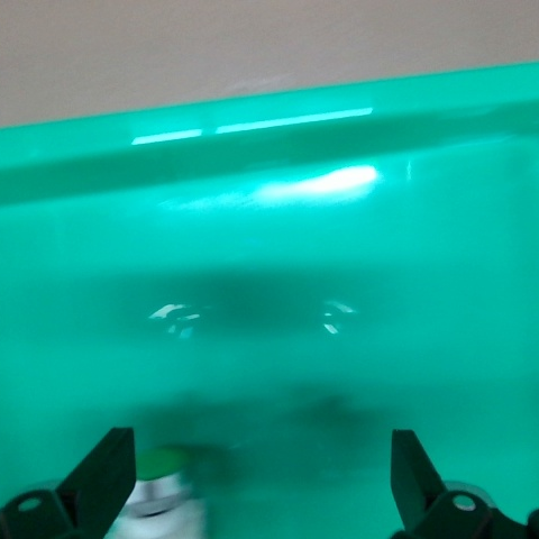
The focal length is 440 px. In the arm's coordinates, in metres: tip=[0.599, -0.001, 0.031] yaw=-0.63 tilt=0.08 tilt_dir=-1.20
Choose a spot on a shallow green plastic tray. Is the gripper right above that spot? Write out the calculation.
Shallow green plastic tray: pixel (267, 281)
Spot straight below the gripper: (264, 397)
Offset right in the image ≈ 0.003 m
Offset up in the image ≈ 0.054 m
Image right, in the arm's axes = (cos(yaw), sin(yaw)) = (cos(-0.63), sin(-0.63)) = (0.808, -0.589)
Image up, in the arm's axes = (-sin(yaw), cos(yaw)) = (0.589, 0.808)
Move = offset right × image right + offset up × image up = 0.003 × (0.808, -0.589) + 0.054 × (0.589, 0.808) = (0.034, 0.042) m
Target = tip + move = (0.599, -0.001) + (0.034, 0.042) = (0.633, 0.041) m
Length of the move = √(0.034² + 0.042²) = 0.054 m
Lined up (within 0.02 m)? 0.054 ≥ 0.02, so no
